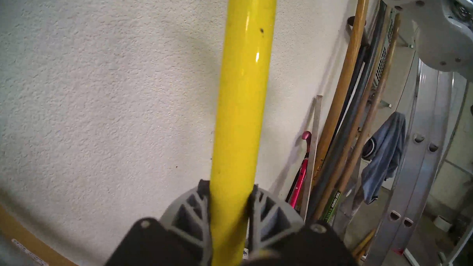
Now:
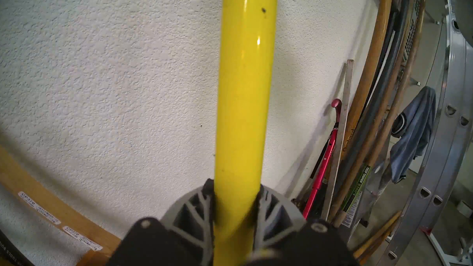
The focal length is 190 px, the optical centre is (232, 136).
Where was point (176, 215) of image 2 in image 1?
on the gripper
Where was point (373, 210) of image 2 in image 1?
[348, 230]
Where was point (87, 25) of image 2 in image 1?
[69, 81]
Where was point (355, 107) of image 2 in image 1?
[324, 139]
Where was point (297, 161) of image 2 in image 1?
[272, 188]
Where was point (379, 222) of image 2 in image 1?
[354, 242]
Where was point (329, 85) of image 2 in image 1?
[299, 119]
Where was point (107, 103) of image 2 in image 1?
[87, 151]
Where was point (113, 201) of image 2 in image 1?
[91, 239]
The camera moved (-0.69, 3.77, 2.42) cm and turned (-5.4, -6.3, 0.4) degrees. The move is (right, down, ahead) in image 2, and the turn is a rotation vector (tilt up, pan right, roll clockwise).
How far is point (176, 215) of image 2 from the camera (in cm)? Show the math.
In image 1: it moves with the camera, so can't triangulate
Depth by eye ≈ 8.8 cm
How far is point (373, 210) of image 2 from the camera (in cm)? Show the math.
In image 1: (348, 230)
Lens distortion: too large to triangulate
Depth by eye ≈ 121.5 cm
